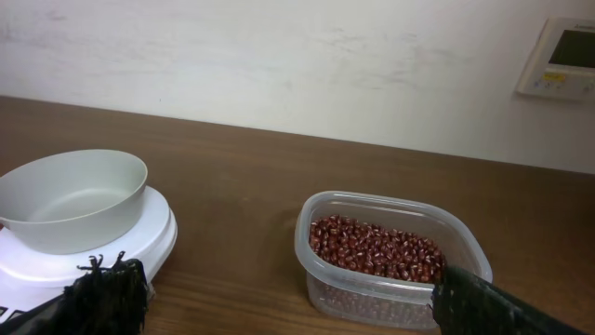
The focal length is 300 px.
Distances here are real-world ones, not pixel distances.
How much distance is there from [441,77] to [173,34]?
1.654 ft

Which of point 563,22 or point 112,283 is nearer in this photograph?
point 112,283

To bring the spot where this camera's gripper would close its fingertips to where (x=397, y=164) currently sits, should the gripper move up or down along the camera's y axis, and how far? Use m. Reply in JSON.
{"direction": "up", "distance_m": 0.040}

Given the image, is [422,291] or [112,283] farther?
[422,291]

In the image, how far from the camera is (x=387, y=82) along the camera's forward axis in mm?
564

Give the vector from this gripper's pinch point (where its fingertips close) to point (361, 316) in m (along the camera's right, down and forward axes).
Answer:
(0.058, 0.096, 0.166)

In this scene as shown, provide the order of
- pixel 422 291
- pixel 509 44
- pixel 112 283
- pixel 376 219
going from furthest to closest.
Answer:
pixel 509 44
pixel 376 219
pixel 422 291
pixel 112 283

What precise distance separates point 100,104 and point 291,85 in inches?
16.42

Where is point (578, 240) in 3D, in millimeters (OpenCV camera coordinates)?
(390, 101, 411)

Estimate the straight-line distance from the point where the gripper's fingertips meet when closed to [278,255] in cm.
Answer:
24.7

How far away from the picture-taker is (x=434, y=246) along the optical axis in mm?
307

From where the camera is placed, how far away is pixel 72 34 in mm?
583

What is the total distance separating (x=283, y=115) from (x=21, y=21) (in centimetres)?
53.7

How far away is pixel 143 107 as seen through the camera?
0.639 metres

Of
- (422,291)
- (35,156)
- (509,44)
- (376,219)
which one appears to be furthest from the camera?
(509,44)

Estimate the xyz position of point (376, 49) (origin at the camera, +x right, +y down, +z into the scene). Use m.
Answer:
(0.146, -0.210, 0.540)

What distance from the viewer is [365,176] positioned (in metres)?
0.507

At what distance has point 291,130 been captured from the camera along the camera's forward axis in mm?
629

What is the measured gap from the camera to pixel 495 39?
0.511 metres

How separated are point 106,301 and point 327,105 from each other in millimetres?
556

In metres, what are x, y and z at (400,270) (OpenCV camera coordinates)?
(0.094, 0.092, 0.268)

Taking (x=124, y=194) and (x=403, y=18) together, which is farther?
(x=403, y=18)

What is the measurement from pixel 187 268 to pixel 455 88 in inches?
21.20

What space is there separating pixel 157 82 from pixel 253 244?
438 mm

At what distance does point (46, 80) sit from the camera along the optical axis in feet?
2.077

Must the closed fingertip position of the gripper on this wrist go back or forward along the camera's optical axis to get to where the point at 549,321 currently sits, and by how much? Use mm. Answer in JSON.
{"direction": "back", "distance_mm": 33}

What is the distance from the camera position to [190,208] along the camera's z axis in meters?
0.387
